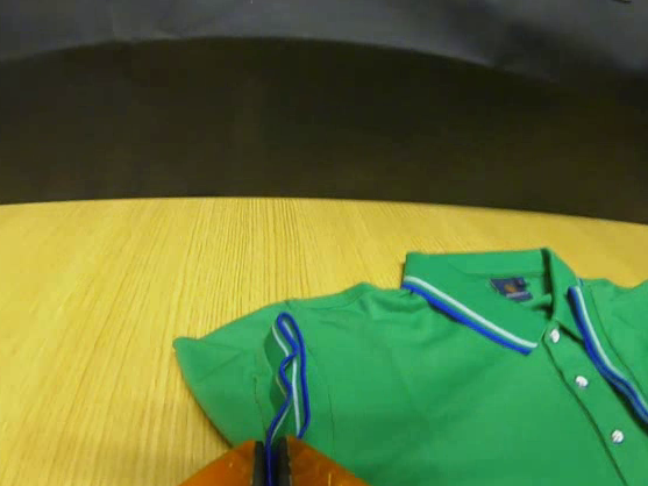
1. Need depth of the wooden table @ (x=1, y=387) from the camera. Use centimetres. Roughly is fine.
14 cm
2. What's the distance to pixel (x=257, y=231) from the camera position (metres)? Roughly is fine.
0.30 m
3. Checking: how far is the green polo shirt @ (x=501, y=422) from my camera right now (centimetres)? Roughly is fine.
16 cm
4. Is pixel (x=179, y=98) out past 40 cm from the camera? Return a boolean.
False
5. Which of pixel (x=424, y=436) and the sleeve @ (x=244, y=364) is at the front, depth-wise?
Pixel (x=424, y=436)
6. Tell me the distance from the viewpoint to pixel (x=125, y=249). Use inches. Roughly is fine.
10 in
